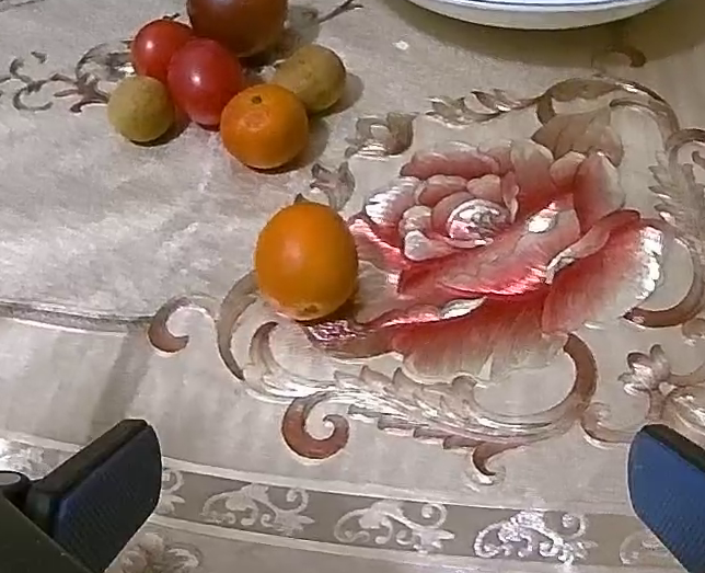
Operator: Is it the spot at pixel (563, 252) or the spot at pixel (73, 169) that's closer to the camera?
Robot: The spot at pixel (563, 252).
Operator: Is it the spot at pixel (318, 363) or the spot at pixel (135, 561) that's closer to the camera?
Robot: The spot at pixel (135, 561).
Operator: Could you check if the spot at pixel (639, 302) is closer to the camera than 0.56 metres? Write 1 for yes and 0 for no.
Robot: 1
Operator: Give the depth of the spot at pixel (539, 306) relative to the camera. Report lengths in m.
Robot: 0.237 metres.
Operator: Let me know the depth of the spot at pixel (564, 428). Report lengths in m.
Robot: 0.212 metres.
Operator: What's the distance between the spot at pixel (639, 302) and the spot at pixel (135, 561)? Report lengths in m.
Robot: 0.161 metres.
